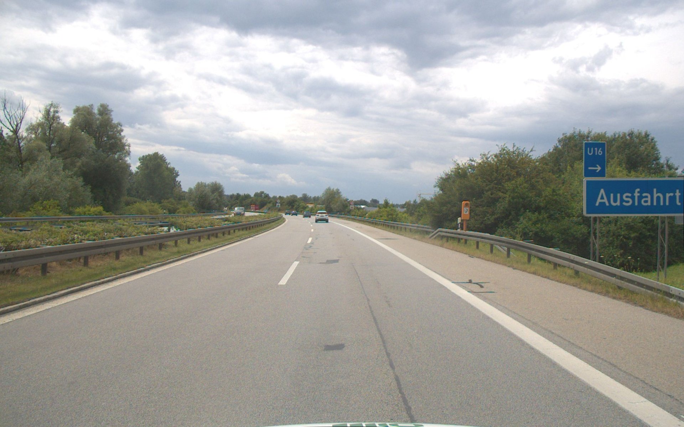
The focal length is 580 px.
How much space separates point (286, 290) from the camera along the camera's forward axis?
11.6 m

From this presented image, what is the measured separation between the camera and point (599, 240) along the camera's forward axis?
91.3 ft

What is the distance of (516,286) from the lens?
12.0 m

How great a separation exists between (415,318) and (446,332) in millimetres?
1063

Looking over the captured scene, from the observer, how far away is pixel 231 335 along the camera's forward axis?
24.0ft

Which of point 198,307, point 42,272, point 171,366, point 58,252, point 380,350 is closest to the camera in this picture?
point 171,366

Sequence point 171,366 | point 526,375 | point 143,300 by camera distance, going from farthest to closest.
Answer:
point 143,300, point 171,366, point 526,375

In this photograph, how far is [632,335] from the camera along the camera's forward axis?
23.8 ft

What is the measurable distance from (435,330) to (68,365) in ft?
14.3

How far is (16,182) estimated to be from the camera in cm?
7103

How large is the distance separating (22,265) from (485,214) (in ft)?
79.9

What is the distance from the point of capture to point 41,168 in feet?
257

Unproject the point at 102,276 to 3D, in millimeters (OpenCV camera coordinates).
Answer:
(-5502, 1425, 12935)

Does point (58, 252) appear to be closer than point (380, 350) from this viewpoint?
No

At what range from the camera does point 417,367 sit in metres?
5.79

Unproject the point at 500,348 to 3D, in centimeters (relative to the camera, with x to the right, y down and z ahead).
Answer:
(175, 151, 658)

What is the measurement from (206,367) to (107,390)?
1018 millimetres

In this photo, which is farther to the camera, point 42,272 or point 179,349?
point 42,272

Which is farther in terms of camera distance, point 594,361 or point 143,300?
point 143,300

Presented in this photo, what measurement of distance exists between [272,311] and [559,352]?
4.47m

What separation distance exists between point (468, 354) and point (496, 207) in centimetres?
2535

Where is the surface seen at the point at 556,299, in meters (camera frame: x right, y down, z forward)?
(3.72, 1.52, 10.25)

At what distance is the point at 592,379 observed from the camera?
5.35 metres
